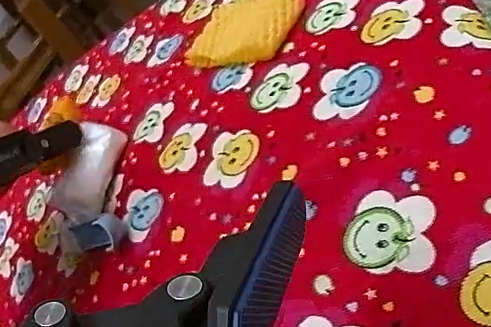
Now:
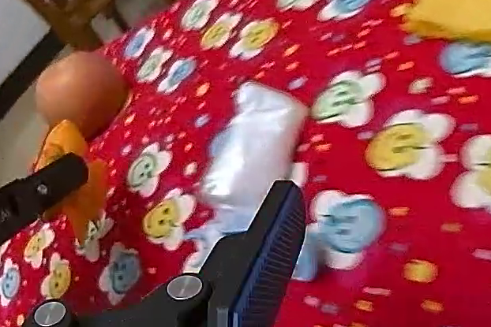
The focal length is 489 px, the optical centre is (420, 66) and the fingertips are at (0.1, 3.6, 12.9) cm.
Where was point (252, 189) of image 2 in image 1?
[87, 197]
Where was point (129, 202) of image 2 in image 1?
[28, 228]
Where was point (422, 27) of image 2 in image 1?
[197, 61]
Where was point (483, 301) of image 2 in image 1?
[208, 249]
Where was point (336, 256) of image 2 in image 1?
[135, 234]
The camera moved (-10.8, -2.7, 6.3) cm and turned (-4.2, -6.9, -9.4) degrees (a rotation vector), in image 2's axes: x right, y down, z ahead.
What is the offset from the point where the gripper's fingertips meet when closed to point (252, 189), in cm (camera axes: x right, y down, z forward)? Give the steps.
In image 1: (87, 197)
Lens distortion: too large to triangulate
Depth ≈ 20.5 cm
Right of the camera ≈ -7.5 cm
Down from the camera ≈ 5.6 cm
From the fingertips = (right, down, depth) - fingertips = (-7.5, 5.6, 20.5) - (0.1, 3.6, 12.9) = (-7.6, 2.0, 7.6) cm
Between the fingers? no
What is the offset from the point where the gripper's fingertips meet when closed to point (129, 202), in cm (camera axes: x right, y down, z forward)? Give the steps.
In image 1: (28, 228)
Lens distortion: too large to triangulate
Depth ≈ 25.5 cm
Right of the camera ≈ -18.0 cm
Down from the camera ≈ 8.5 cm
From the fingertips = (right, down, depth) - fingertips = (-18.0, 8.5, 25.5) - (0.1, 3.6, 12.9) = (-18.1, 4.9, 12.6) cm
Between the fingers? no
